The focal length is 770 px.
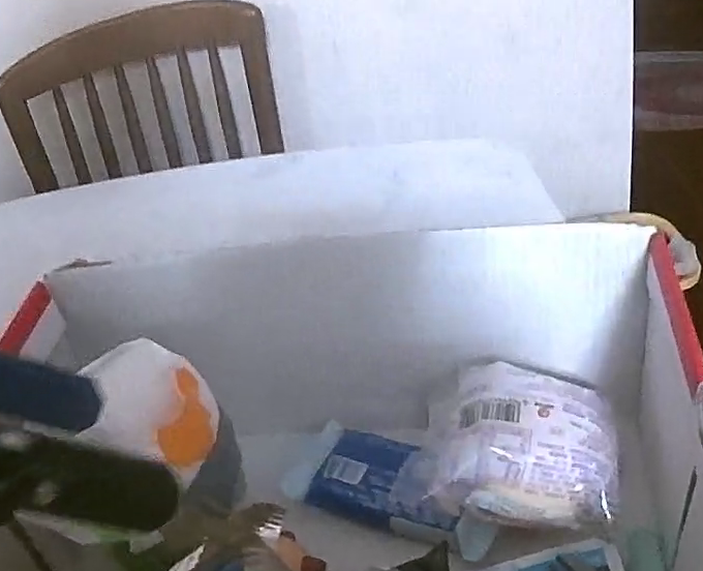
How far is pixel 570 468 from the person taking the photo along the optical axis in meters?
0.284

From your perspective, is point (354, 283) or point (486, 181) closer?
point (354, 283)

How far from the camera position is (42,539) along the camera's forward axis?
0.305 meters

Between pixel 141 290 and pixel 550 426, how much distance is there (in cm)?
19.0

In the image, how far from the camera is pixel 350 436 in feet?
1.166

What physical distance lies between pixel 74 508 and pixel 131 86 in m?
1.223

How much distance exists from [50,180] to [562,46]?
896 mm

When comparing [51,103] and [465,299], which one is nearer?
[465,299]

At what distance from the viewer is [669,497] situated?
0.277 metres

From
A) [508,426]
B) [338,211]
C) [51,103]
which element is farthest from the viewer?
[51,103]

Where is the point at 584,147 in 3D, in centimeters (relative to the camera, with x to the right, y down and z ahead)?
(41.8, -25.8, 134.6)

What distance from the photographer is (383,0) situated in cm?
120.7

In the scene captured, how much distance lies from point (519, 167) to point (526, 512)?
35.1 cm

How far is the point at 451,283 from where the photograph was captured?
32.8cm

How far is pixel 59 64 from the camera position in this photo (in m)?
1.158

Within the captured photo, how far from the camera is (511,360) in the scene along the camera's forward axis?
0.346m

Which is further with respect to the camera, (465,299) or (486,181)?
(486,181)

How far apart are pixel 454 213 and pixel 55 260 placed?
0.315 meters

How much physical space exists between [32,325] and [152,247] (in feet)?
0.827

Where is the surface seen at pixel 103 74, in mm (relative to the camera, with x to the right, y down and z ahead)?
(-420, -365, 1236)

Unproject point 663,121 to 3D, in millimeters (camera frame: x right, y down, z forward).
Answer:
(985, -550, 2303)

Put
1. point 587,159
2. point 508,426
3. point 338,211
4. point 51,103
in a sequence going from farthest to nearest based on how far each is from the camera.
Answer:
point 587,159 > point 51,103 > point 338,211 > point 508,426

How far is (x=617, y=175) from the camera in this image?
1376mm
